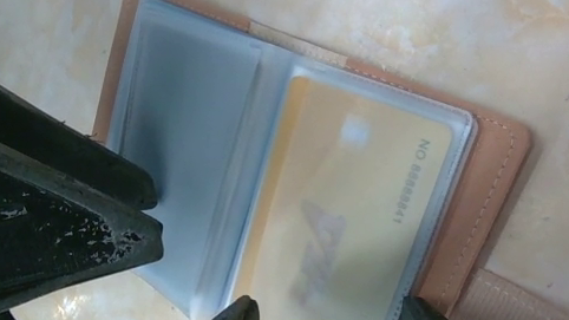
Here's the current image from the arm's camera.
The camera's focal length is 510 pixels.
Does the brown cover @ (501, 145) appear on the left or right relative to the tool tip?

right

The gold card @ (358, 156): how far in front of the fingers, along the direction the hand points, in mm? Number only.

39

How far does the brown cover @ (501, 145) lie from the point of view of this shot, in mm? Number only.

141

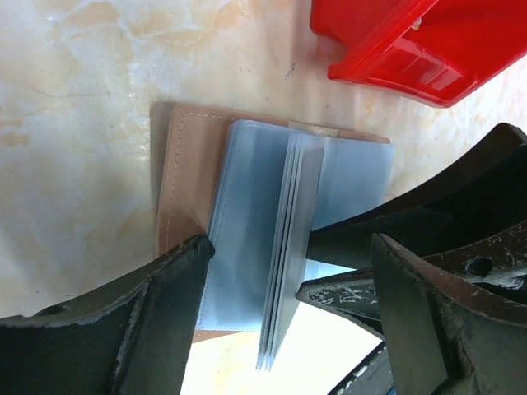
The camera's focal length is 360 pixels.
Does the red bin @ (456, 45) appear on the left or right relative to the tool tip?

right

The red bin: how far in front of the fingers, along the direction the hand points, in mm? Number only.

129

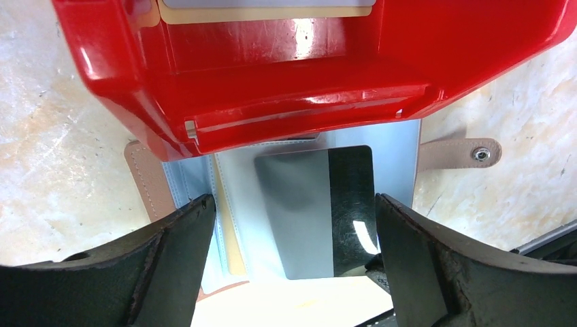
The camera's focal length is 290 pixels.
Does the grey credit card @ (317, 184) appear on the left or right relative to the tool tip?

right

